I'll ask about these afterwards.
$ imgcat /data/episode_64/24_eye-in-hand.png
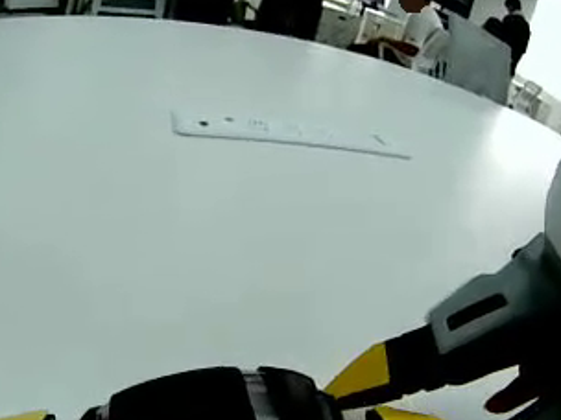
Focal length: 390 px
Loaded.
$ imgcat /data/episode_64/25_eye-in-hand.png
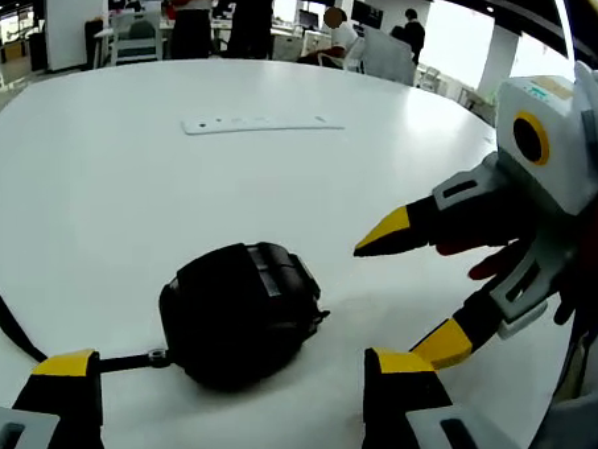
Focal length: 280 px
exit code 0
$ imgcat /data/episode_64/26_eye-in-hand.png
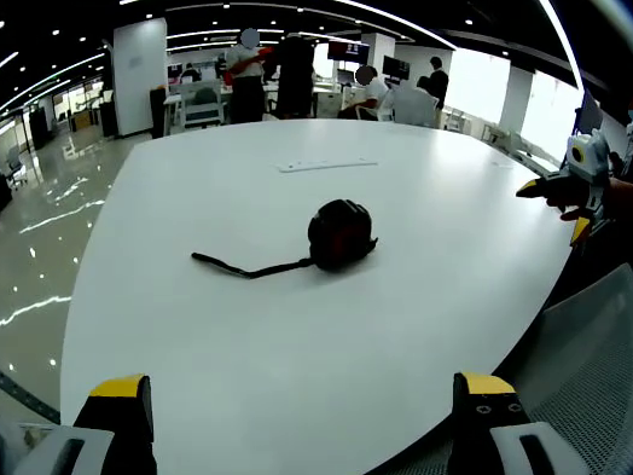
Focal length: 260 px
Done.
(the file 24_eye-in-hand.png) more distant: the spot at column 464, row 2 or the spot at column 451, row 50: the spot at column 464, row 2
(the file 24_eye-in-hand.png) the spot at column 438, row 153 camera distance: 21.1 inches
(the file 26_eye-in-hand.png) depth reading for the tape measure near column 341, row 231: 12.7 inches
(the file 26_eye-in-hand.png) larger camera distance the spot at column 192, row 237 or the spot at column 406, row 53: the spot at column 406, row 53
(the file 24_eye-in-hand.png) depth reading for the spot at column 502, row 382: 8.9 inches
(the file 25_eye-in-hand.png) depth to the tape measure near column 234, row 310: 4.5 inches
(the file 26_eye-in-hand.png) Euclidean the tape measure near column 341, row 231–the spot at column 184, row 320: 8.7 inches
